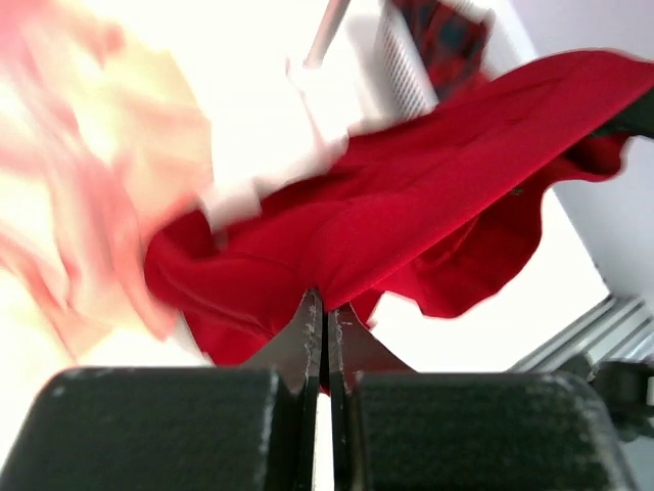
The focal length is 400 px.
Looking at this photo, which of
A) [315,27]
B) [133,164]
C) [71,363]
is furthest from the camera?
[315,27]

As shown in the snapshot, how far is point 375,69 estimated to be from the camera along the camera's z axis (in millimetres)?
661

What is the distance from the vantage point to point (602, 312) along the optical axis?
696 millimetres

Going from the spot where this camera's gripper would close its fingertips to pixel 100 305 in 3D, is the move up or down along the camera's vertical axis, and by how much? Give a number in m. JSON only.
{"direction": "down", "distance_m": 0.039}

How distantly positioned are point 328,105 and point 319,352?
56.8cm

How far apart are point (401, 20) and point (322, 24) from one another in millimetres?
146

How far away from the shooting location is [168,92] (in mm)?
500

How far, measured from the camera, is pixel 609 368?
1.597 ft

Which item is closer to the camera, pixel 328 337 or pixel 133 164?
pixel 328 337

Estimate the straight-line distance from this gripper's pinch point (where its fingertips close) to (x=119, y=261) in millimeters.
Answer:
332

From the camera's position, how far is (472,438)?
3.1 cm

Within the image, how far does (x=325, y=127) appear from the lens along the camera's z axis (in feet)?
1.894

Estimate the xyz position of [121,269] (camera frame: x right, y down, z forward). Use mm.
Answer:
(-215, 21, 406)

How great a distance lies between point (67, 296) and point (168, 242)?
0.105 metres

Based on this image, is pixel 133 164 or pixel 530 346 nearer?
pixel 133 164

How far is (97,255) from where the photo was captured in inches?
14.98

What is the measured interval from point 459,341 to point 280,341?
0.517 m

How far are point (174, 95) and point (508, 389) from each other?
0.555m

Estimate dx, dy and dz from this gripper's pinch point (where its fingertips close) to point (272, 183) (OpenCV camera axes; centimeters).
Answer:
(-7.5, -10.4, 38.0)

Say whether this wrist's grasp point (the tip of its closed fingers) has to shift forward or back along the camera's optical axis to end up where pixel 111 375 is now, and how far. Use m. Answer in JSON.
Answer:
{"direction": "back", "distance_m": 0.115}

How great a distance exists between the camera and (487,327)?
58.7cm

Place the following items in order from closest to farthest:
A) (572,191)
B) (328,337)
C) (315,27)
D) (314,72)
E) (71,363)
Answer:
(328,337)
(71,363)
(314,72)
(315,27)
(572,191)

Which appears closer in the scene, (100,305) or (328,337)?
(328,337)

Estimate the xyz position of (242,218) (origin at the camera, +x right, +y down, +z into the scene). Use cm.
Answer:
(-10.9, -3.8, 49.6)

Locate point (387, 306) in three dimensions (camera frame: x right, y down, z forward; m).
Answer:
(0.077, 0.077, 0.536)

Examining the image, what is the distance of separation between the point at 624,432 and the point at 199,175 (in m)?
0.601

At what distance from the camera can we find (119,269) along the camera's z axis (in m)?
0.406
